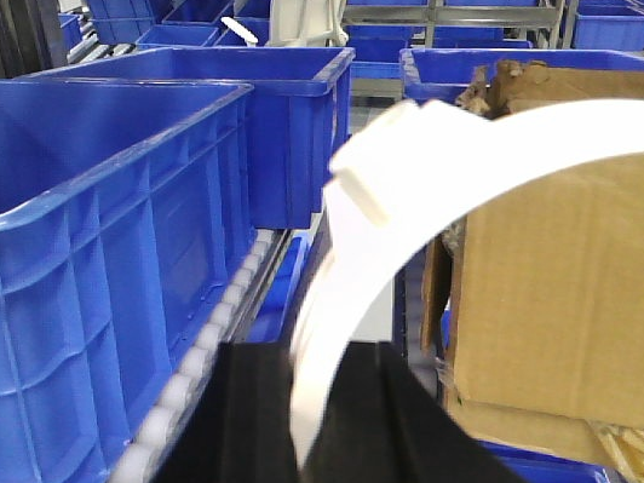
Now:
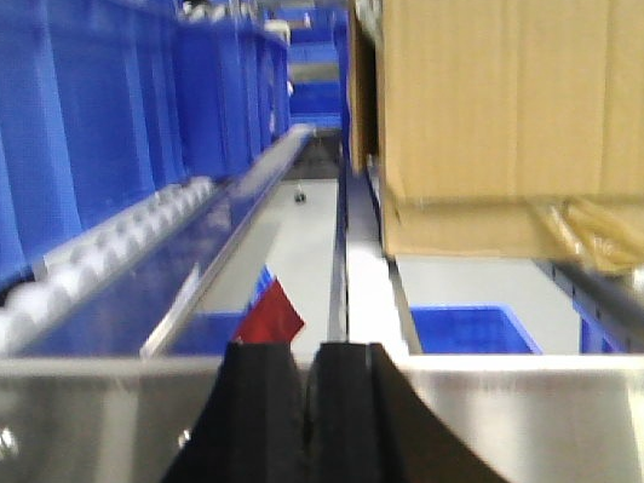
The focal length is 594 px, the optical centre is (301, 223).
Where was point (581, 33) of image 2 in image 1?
out of view
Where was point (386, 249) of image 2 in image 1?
hidden
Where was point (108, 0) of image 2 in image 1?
[199, 122]
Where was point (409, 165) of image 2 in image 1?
[477, 373]
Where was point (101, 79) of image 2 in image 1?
[189, 202]
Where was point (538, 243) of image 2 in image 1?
[590, 452]
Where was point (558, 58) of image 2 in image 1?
[634, 307]
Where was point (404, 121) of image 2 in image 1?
[477, 337]
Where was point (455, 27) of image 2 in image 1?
[537, 265]
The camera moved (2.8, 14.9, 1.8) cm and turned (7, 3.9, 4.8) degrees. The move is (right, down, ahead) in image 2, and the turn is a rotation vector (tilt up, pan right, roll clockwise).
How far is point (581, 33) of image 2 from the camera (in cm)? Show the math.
Same point in image 1: out of view, so can't triangulate
Depth ≈ 29.2 cm
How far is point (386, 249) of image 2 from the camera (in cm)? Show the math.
Same point in image 1: hidden, so can't triangulate
Depth ≈ 33.8 cm
